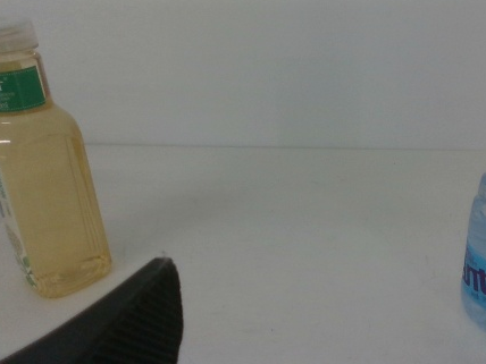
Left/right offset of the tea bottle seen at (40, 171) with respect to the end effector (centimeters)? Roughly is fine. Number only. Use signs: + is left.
19
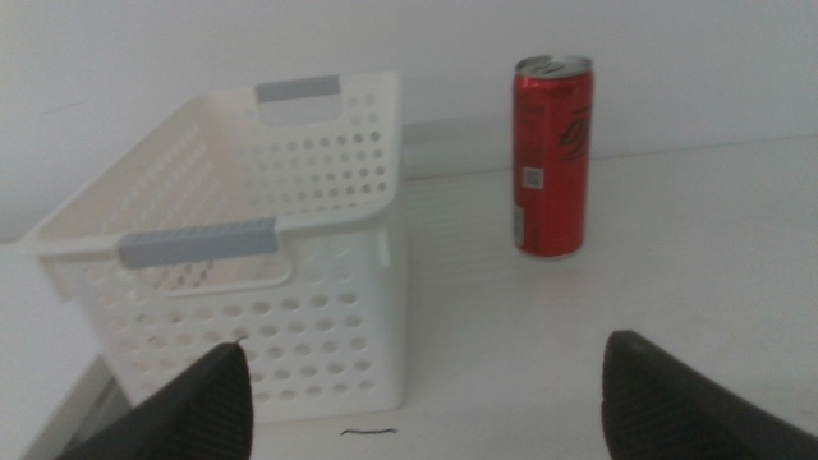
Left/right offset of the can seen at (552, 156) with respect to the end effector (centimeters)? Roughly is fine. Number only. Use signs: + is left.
-10
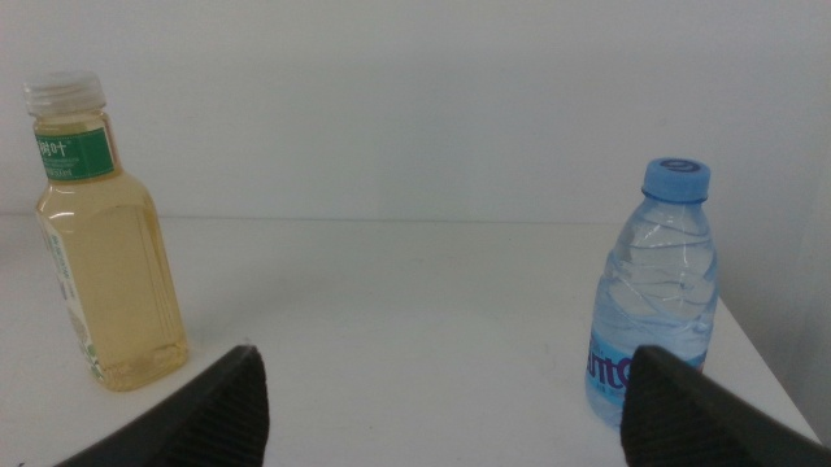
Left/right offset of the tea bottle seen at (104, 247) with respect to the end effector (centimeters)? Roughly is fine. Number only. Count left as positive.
19
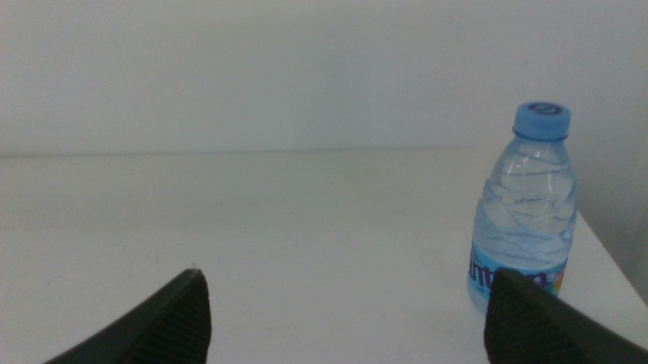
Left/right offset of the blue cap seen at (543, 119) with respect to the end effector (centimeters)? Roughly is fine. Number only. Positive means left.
-12
